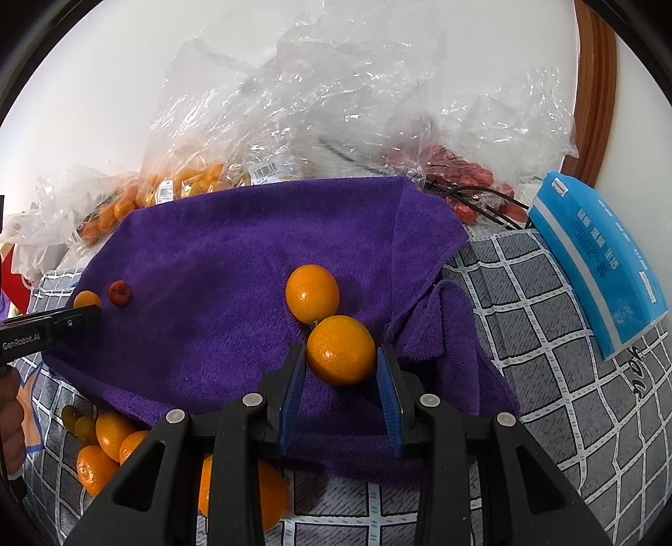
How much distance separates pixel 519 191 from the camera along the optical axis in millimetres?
235

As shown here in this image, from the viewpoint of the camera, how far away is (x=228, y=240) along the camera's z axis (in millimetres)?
221

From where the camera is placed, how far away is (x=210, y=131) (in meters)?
0.250

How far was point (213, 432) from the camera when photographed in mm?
64

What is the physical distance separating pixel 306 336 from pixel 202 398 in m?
0.076

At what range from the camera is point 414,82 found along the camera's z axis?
14.6 cm

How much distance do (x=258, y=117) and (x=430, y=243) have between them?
0.741 ft

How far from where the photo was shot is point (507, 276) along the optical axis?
0.559ft

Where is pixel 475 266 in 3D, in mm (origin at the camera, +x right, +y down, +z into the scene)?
(103, -15, 180)

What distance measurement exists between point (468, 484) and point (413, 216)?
0.170m

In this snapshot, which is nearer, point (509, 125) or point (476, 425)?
point (476, 425)

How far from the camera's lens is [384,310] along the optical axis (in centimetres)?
15.8

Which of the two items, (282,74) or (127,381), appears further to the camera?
(282,74)

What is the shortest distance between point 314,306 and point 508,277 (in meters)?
0.147

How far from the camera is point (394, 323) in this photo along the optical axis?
0.138 m

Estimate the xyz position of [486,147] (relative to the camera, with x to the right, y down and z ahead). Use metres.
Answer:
(0.173, -0.165, 0.241)

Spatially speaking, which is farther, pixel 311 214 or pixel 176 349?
pixel 311 214
